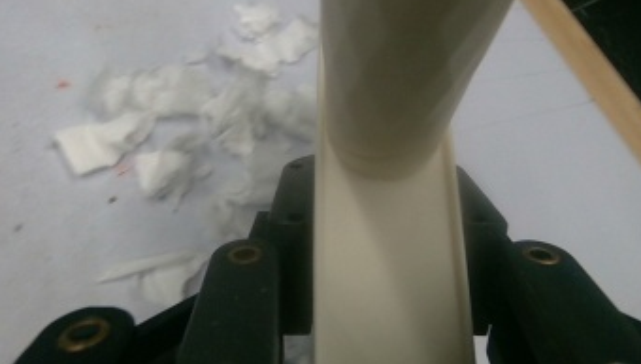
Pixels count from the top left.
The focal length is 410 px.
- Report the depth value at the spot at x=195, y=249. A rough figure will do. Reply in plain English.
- Estimated at 15 centimetres.
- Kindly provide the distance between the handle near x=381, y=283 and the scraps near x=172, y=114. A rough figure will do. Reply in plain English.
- About 13 centimetres apart.
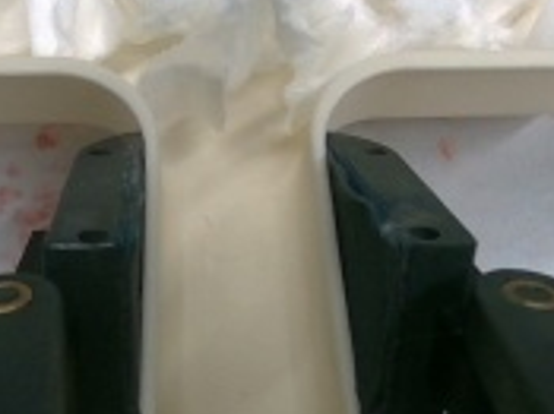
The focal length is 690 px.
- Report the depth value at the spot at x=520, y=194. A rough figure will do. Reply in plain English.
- Estimated at 14 centimetres.
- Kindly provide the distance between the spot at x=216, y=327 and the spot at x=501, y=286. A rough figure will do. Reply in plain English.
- About 4 centimetres apart.
